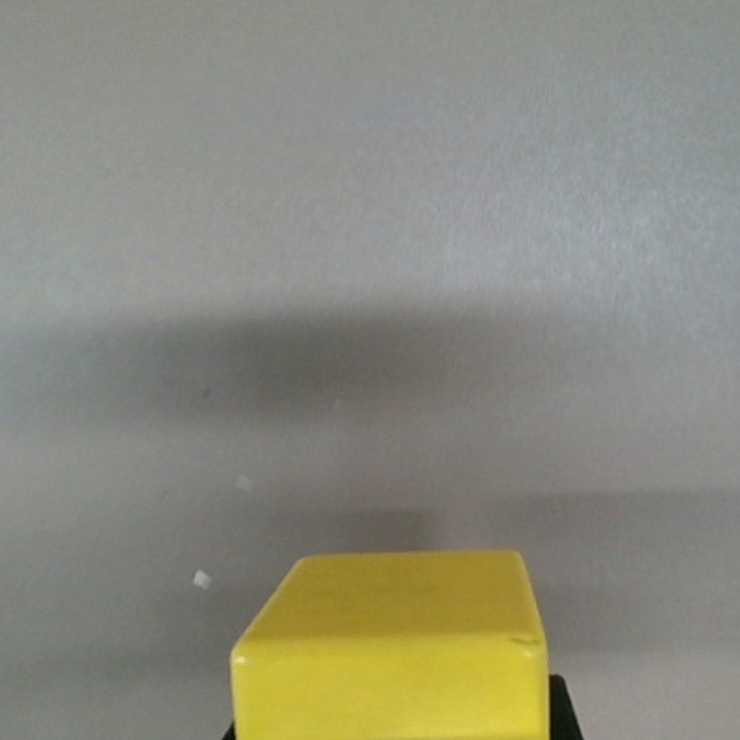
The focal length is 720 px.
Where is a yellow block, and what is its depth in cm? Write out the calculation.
Location: (390, 672)
Opposite edges: (237, 725), (548, 719)
Span in the image = √((548 - 237)² + (725 - 719)²) = 311 px
Physical span ≈ 5.1 cm
Depth = focal length × physical span / span in the image = 720 × 5.1 / 311 = 11.8 cm
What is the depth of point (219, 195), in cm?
19.4
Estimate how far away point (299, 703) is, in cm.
11.5
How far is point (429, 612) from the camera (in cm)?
12.7
